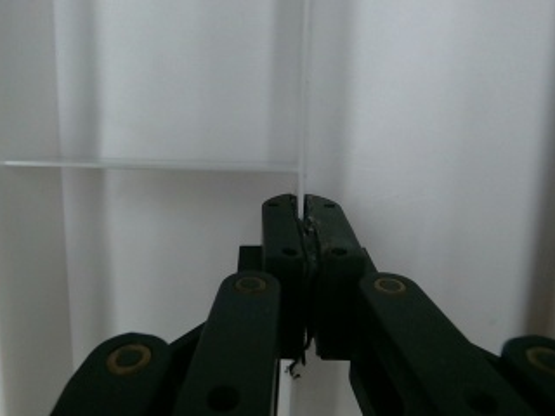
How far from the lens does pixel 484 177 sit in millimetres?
160

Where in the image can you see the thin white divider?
(302, 104)

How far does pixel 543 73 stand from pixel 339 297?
13.7 cm

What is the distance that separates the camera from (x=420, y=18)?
6.01 inches

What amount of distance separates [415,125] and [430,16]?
0.043m

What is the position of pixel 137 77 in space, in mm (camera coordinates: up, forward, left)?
(58, 165, 62)

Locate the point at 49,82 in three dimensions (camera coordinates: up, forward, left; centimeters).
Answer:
(5.6, 16.4, 10.2)

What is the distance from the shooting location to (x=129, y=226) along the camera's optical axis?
171 mm

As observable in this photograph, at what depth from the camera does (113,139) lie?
0.169 metres

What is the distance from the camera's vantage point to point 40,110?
16.0 cm

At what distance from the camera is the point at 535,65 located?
0.152 m

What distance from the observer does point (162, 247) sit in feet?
0.563

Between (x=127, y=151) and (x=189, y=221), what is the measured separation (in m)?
0.043

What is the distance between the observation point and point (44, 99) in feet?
0.530

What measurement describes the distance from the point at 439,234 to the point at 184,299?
11.8cm
